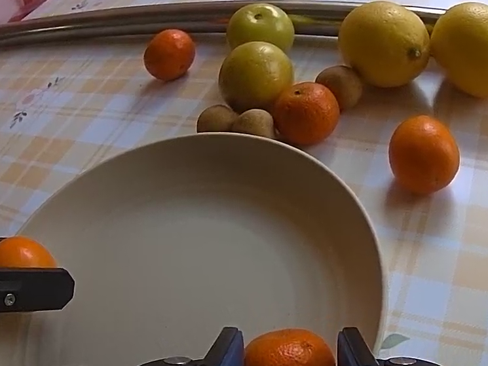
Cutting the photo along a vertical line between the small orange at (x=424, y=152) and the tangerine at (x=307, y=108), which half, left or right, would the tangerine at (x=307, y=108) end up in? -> Left
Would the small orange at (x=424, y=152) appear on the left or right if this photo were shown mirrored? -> Left
